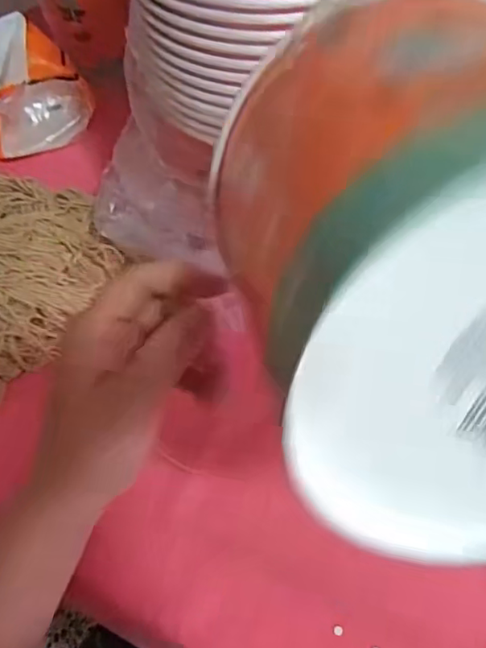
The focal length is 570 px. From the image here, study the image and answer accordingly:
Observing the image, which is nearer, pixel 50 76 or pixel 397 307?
pixel 397 307

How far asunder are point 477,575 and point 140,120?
37.2cm

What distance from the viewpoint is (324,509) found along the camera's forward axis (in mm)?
154

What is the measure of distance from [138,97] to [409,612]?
0.373m

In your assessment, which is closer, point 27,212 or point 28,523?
point 28,523

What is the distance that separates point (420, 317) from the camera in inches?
5.15

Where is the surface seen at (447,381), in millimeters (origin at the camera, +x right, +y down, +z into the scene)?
(53, 15, 146)

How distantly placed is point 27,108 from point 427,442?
53.5 centimetres

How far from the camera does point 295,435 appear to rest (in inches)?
5.48

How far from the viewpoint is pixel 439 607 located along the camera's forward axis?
1.082 feet

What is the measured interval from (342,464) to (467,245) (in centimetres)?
6.6

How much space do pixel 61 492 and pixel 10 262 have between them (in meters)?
0.229

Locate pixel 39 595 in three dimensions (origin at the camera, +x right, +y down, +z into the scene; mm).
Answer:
(-101, 136, 279)

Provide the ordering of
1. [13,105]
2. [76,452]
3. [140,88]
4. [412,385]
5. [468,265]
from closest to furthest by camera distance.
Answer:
[468,265] → [412,385] → [76,452] → [140,88] → [13,105]

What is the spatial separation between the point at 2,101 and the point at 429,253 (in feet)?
1.781

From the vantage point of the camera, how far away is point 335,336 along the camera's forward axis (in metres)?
0.126

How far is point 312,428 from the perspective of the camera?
0.141 meters

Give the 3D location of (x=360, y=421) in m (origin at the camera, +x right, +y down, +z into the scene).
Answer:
(0.031, 0.026, 0.147)

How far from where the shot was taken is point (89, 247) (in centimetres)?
47.0

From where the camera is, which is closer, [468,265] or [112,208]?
[468,265]

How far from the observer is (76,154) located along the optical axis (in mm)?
590

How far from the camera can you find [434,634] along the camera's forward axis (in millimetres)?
323

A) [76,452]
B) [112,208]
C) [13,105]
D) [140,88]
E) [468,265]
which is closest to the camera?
[468,265]
